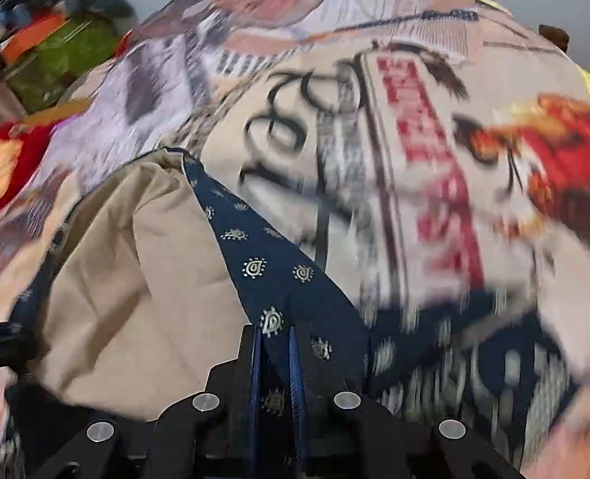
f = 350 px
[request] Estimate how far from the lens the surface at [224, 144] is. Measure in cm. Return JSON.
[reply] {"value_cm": 26.0}
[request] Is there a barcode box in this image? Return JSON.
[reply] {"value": false}
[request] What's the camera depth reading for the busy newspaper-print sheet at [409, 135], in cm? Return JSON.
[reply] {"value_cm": 22.7}
